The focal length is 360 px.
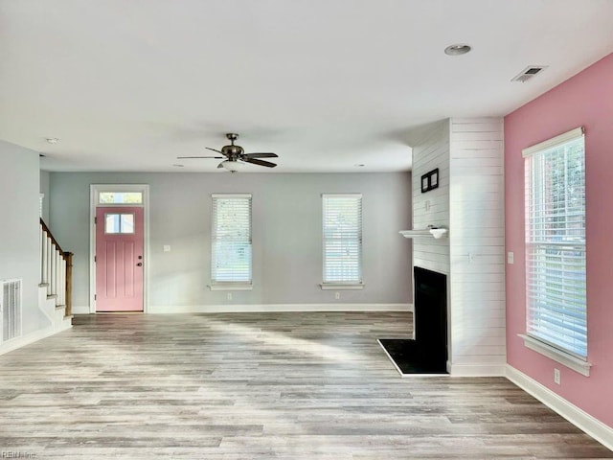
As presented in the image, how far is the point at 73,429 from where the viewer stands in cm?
271

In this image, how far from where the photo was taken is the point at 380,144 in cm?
479

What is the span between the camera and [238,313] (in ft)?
21.8

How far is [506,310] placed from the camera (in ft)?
12.1

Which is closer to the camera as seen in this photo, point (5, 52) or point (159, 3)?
point (159, 3)

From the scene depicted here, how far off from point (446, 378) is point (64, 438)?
3.36m

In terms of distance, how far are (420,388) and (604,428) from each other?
1.36 m

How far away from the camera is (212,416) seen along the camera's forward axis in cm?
290

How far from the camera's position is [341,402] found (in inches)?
123

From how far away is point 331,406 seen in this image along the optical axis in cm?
305

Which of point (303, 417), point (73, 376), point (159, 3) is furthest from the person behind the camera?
point (73, 376)

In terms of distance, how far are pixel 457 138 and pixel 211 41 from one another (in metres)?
2.64

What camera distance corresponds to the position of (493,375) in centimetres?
371

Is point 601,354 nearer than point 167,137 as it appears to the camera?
Yes

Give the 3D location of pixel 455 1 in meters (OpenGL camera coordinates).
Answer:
(0.76, 1.17, -1.85)

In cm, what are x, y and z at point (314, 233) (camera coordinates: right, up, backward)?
(16, -6, -689)

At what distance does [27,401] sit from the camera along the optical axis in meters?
3.18

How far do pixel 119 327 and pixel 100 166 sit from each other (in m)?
2.71

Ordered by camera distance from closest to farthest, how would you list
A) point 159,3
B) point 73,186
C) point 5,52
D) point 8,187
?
point 159,3
point 5,52
point 8,187
point 73,186

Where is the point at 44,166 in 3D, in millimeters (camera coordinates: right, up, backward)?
(-4411, 1072, -6062)

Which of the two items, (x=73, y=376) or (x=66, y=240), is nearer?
(x=73, y=376)

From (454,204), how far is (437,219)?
38 cm

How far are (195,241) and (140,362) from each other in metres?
3.00
